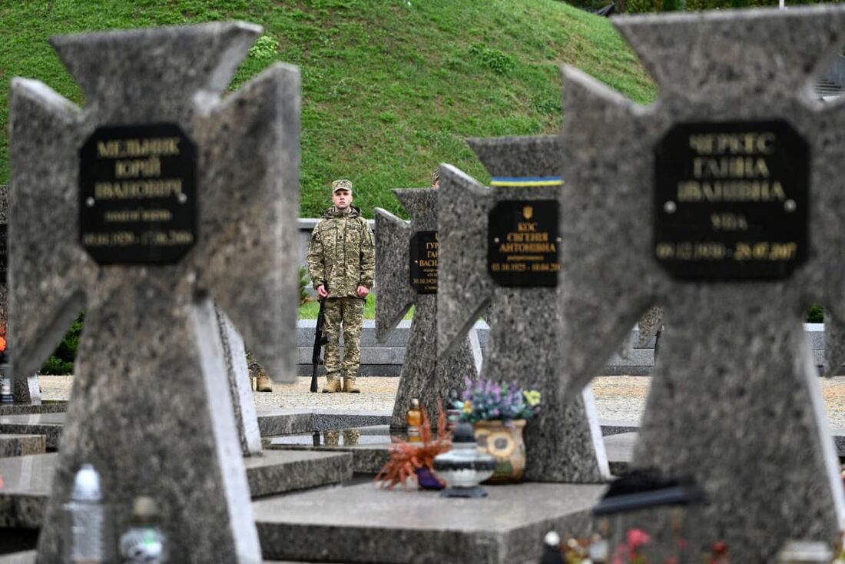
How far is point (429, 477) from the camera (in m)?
12.348
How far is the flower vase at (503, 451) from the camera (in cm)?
1300.3
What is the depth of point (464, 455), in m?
11.722
